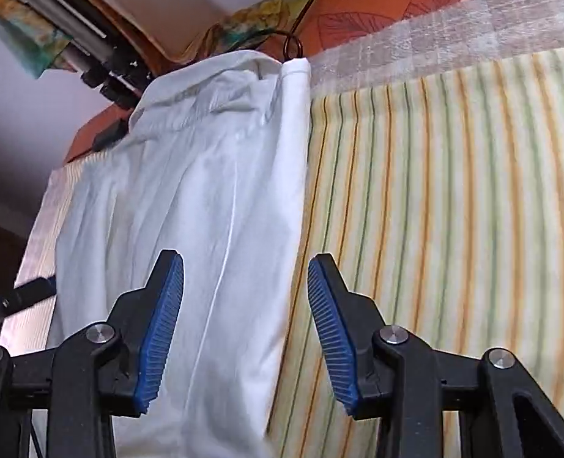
Operator: Roughly how far is the spot at [484, 158] from the spot at [319, 19] in the actual scene? A rough figure will do.
Robot: It comes to 16 cm.
Operator: How much further from the camera does the spot at [237, 397] appear to be than the spot at [484, 158]? A rough figure will do.
Robot: Around 3 cm deeper.
Operator: Depth check: which is nearer the camera, the spot at [273, 66] or the spot at [19, 402]?
Robot: It's the spot at [19, 402].
Operator: For this image, determine the depth of the spot at [3, 252]. A rough figure will do.
Robot: Approximately 137 cm.
Operator: is the spot at [128, 25] closer than 40 cm to the camera
Robot: yes
Operator: From the camera, how far is the spot at [319, 19]? A rough figure will do.
Robot: I'd estimate 23 cm.
